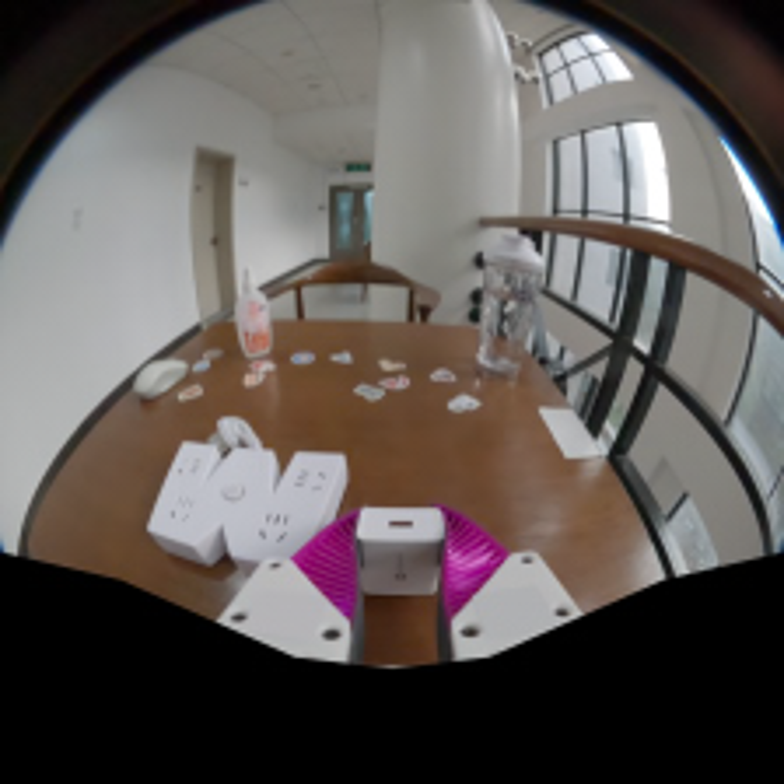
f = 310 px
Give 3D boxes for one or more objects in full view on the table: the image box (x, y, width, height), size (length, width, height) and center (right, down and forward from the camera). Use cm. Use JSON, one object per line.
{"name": "white power strip", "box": [147, 441, 133, 126], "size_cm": [10.6, 10.1, 3.5], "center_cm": [-14.0, 9.1, 20.2]}

